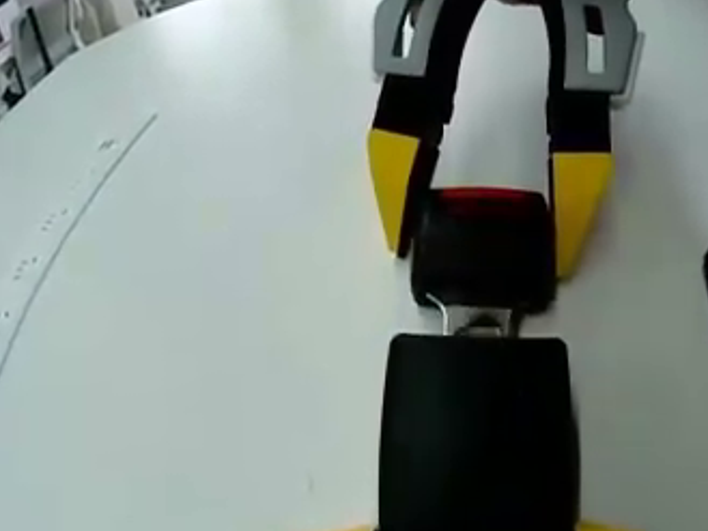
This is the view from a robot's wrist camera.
Q1. the depth at the point at (323,332)?
A1. 17.0 cm.

Q2. depth of the point at (343,289)
A2. 18.1 cm.

Q3. Hey, which is nearer the camera, the point at (605,398) or the point at (356,149)?
A3. The point at (605,398).

Q4. The point at (108,299): more than 9 cm from the lens or not?
A4. Yep.

Q5. 30 cm — is the point at (601,183) closer than that to the camera?
A5. Yep.

Q6. The point at (343,289) and the point at (323,332): distance?
A6. 2.0 cm.

